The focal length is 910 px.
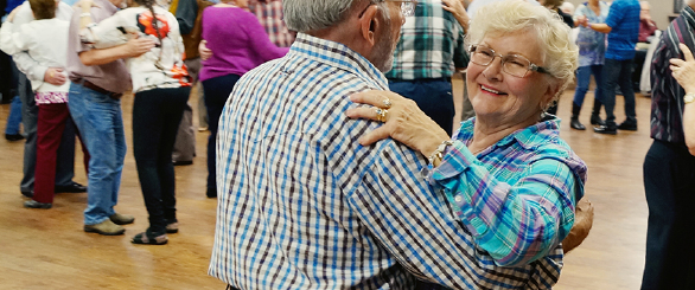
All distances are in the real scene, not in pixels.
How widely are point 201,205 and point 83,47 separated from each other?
4.38ft

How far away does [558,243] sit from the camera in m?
1.48

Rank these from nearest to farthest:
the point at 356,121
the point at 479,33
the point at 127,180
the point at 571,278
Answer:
the point at 356,121, the point at 479,33, the point at 571,278, the point at 127,180

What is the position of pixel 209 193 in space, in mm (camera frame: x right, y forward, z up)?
(-899, 5968, -317)

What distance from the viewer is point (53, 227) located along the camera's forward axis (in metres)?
5.33

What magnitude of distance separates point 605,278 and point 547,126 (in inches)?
114

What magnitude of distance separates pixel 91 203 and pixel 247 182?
12.7ft

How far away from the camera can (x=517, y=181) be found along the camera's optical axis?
1.55 m

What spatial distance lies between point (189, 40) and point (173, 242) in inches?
76.2

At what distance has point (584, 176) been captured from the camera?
159 cm

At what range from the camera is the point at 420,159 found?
1.41 meters

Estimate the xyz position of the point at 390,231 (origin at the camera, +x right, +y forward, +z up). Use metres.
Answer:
(0.07, 1.41, -0.13)

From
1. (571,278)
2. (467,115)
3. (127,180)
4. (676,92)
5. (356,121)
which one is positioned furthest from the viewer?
(467,115)

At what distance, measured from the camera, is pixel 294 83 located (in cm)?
150

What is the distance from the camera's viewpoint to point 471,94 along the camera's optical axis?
178 cm

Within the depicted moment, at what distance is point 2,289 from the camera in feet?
14.0

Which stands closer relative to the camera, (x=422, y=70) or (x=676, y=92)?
(x=676, y=92)

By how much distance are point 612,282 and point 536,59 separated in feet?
9.55

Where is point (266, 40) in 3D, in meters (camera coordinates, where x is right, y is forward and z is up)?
(-0.47, 5.36, 0.61)

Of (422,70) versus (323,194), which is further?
(422,70)

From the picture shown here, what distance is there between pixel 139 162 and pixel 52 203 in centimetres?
124

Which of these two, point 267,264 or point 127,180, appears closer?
point 267,264

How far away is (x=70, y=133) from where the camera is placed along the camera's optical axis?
6.15 m
